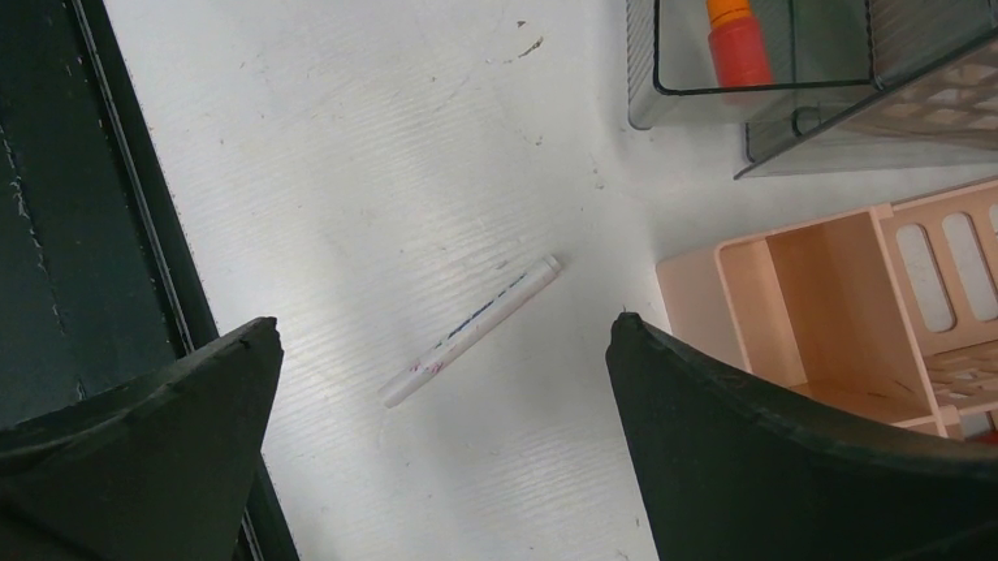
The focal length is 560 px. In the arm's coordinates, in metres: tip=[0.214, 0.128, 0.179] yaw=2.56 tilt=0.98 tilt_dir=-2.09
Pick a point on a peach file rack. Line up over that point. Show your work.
Peach file rack: pixel (790, 298)
Where the gripper would land: (474, 325)
Error right in the image ≈ 0.166 m
Error up in the image ≈ 0.013 m
Image right, in the arm's axes = (cos(yaw), sin(yaw)) = (cos(2.56), sin(2.56)) = (-0.836, 0.549)
Image up, in the arm's axes = (-sin(yaw), cos(yaw)) = (-0.549, -0.836)
Move = error right · image right + error up · image up = 0.166 · (-0.836, 0.549) + 0.013 · (-0.549, -0.836) = (-0.146, 0.080) m
New position = tip + move = (0.214, 0.128) + (-0.146, 0.080) = (0.068, 0.208) m
Length of the move = √((-0.146)² + 0.080²) = 0.166 m
Already lined up (within 0.02 m)? 0.166 ≥ 0.02, so no
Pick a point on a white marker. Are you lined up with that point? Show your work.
White marker: pixel (411, 379)
Where the gripper would land: (474, 325)
Error right in the image ≈ -0.035 m
Error up in the image ≈ -0.030 m
Image right, in the arm's axes = (cos(yaw), sin(yaw)) = (cos(2.56), sin(2.56)) = (-0.836, 0.549)
Image up, in the arm's axes = (-sin(yaw), cos(yaw)) = (-0.549, -0.836)
Move = error right · image right + error up · image up = -0.035 · (-0.836, 0.549) + (-0.030) · (-0.549, -0.836) = (0.046, 0.006) m
New position = tip + move = (0.214, 0.128) + (0.046, 0.006) = (0.260, 0.134) m
Length of the move = √(0.046² + 0.006²) = 0.046 m
Lined up (within 0.02 m)? 0.046 ≥ 0.02, so no
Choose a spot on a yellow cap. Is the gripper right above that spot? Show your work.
Yellow cap: pixel (729, 1)
Where the gripper would land: (474, 325)
Error right in the image ≈ 0.117 m
Error up in the image ≈ 0.141 m
Image right, in the arm's axes = (cos(yaw), sin(yaw)) = (cos(2.56), sin(2.56)) = (-0.836, 0.549)
Image up, in the arm's axes = (-sin(yaw), cos(yaw)) = (-0.549, -0.836)
Move = error right · image right + error up · image up = 0.117 · (-0.836, 0.549) + 0.141 · (-0.549, -0.836) = (-0.175, -0.054) m
New position = tip + move = (0.214, 0.128) + (-0.175, -0.054) = (0.039, 0.074) m
Length of the move = √((-0.175)² + (-0.054)²) = 0.183 m
Lined up (within 0.02 m)? 0.183 ≥ 0.02, so no
